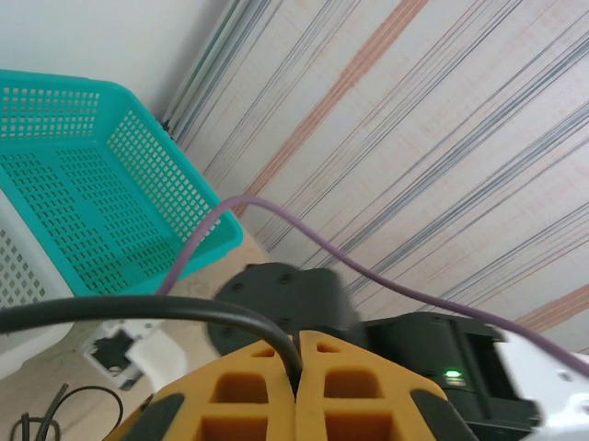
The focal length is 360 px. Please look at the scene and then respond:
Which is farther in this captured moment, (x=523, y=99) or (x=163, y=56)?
(x=163, y=56)

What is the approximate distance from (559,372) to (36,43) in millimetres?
730

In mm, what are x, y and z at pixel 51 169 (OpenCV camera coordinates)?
(-357, -73, 531)

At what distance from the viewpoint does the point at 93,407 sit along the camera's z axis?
0.381 m

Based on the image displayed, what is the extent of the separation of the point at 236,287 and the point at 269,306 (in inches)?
1.04

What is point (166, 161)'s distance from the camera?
1.923ft

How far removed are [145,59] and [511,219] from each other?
0.738 metres

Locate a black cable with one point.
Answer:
(148, 311)

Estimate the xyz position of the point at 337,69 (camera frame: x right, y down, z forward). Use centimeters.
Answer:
(8.4, -26.9, 64.5)

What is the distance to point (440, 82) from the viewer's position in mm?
576

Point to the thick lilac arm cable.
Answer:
[278,211]

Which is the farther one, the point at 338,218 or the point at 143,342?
the point at 338,218

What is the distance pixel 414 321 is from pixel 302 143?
1.761 ft

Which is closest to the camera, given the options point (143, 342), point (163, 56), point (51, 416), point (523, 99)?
point (143, 342)

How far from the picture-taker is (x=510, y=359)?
0.692ft

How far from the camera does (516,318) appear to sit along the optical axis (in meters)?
0.612

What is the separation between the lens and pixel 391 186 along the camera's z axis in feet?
2.143

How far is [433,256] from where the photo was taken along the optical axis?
65.1 cm

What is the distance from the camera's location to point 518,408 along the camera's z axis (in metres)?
0.186
